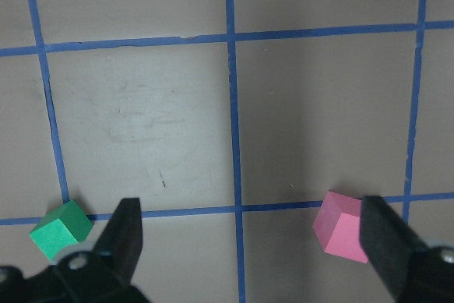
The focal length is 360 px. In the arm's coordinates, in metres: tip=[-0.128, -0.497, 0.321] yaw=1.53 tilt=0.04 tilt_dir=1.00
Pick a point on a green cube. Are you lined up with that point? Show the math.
Green cube: at (65, 227)
Going straight down, the gripper lands at: (229, 89)
Offset right in the image ≈ -0.215 m
Offset up in the image ≈ -0.165 m
Image right, in the arm's axes = (cos(yaw), sin(yaw)) = (cos(1.53), sin(1.53)) = (0.041, 0.999)
Image up, in the arm's axes = (-sin(yaw), cos(yaw)) = (-0.999, 0.041)
Move = offset right × image right + offset up × image up = -0.215 × (0.041, 0.999) + (-0.165) × (-0.999, 0.041) = (0.156, -0.222) m
Goal = tip + move = (-0.128, -0.497) + (0.156, -0.222) = (0.028, -0.719) m
Length of the move = √(0.156² + (-0.222)²) = 0.271 m
Lined up (within 0.02 m)? 0.271 ≥ 0.02, so no
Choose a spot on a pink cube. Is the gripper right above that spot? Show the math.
Pink cube: at (336, 225)
Going straight down, the gripper lands at: (229, 89)
Offset right in the image ≈ 0.128 m
Offset up in the image ≈ -0.166 m
Image right, in the arm's axes = (cos(yaw), sin(yaw)) = (cos(1.53), sin(1.53)) = (0.041, 0.999)
Image up, in the arm's axes = (-sin(yaw), cos(yaw)) = (-0.999, 0.041)
Move = offset right × image right + offset up × image up = 0.128 × (0.041, 0.999) + (-0.166) × (-0.999, 0.041) = (0.171, 0.121) m
Goal = tip + move = (-0.128, -0.497) + (0.171, 0.121) = (0.043, -0.376) m
Length of the move = √(0.171² + 0.121²) = 0.209 m
Lined up (within 0.02 m)? 0.209 ≥ 0.02, so no
